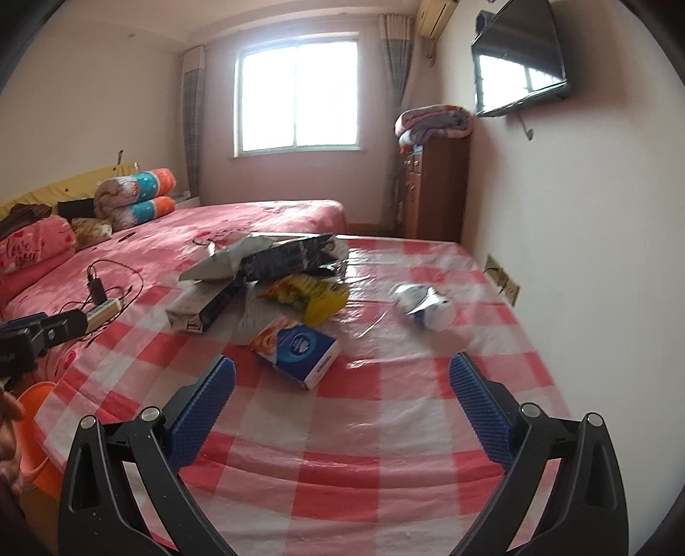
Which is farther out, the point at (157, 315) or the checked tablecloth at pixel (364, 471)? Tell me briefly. I'd go with the point at (157, 315).
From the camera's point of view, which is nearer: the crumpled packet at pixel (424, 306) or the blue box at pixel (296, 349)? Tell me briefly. The blue box, I think.
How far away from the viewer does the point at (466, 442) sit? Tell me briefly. Close to 16.6 centimeters.
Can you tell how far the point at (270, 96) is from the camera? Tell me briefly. It's about 230.7 centimeters away.
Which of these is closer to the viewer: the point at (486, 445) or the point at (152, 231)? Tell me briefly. It looks like the point at (486, 445) is nearer.
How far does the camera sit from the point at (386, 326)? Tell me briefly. Approximately 30.8 centimeters.
